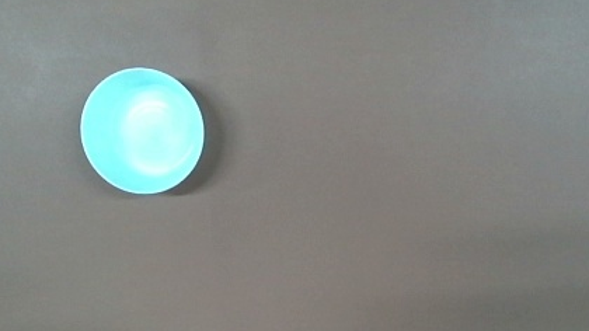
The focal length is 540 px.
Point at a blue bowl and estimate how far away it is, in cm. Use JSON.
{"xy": [142, 118], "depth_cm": 55.5}
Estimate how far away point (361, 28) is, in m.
0.54
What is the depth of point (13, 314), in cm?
60.2
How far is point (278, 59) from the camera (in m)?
0.55
